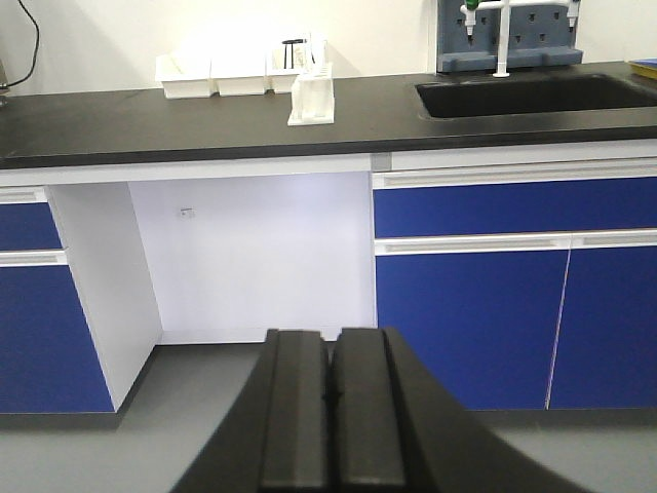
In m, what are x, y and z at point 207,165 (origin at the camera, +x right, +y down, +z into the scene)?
(-0.236, -0.127, 0.990)

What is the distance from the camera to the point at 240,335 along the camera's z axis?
1581 mm

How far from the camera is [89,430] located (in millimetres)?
1335

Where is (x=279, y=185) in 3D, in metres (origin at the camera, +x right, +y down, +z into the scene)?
(-0.132, -0.122, 1.360)

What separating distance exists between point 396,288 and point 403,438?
40.10 inches

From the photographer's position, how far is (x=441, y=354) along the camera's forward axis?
3.769 ft

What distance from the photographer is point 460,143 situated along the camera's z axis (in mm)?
937

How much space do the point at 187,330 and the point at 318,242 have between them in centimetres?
52.7

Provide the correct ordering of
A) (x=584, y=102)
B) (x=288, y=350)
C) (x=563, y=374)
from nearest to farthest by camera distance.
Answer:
(x=288, y=350), (x=563, y=374), (x=584, y=102)

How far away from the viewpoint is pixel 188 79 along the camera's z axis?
4.712 ft

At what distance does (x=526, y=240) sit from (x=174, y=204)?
0.912 meters

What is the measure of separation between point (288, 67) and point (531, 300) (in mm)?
951

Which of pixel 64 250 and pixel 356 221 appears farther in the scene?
pixel 356 221

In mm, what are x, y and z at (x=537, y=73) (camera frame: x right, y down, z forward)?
(588, -445, 1444)

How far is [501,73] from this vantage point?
1447 mm

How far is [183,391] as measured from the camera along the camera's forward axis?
1438mm

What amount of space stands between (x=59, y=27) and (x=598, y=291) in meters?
1.704

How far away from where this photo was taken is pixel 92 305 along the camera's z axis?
1214mm

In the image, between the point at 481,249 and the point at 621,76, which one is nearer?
the point at 481,249

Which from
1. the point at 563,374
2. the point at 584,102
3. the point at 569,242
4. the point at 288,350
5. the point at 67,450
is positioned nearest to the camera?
the point at 288,350

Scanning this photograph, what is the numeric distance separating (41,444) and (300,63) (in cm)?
124.1

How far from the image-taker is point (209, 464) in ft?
0.232

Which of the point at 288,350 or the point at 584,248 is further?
the point at 584,248
